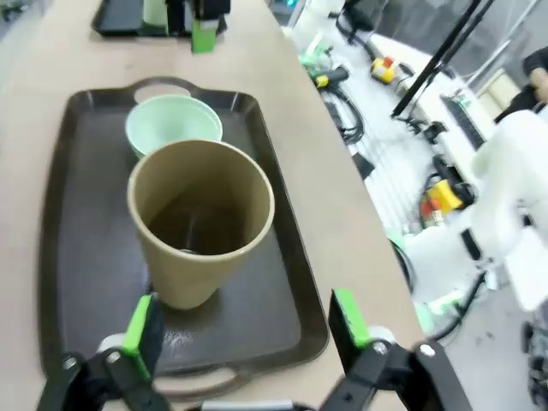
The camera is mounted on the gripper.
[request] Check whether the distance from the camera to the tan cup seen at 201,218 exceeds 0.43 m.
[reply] nope
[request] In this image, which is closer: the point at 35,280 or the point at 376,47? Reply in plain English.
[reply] Out of the point at 35,280 and the point at 376,47, closest to the camera is the point at 35,280.
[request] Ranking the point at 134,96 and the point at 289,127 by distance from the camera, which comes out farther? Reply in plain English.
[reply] Of the point at 134,96 and the point at 289,127, the one with the larger depth is the point at 289,127.
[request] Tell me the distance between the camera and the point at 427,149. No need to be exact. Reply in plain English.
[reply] In this image, the depth of the point at 427,149 is roughly 0.88 m.
